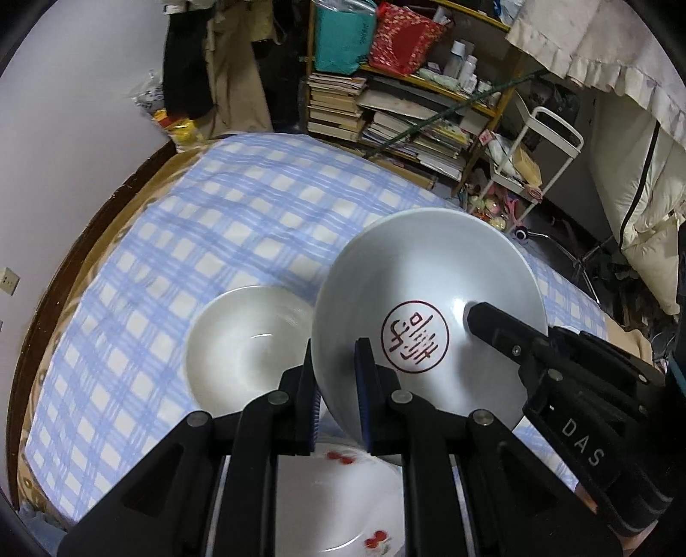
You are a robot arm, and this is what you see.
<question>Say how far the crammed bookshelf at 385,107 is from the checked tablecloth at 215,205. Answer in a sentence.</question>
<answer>The real-world distance between the crammed bookshelf at 385,107 and the checked tablecloth at 215,205 is approximately 77.2 centimeters.</answer>
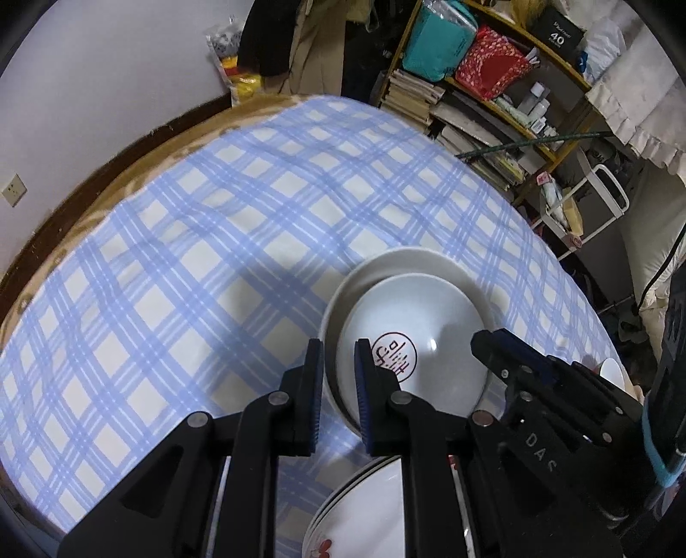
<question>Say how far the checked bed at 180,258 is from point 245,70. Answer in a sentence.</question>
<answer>The real-world distance between the checked bed at 180,258 and point 245,70 is approximately 88.9 centimeters.</answer>
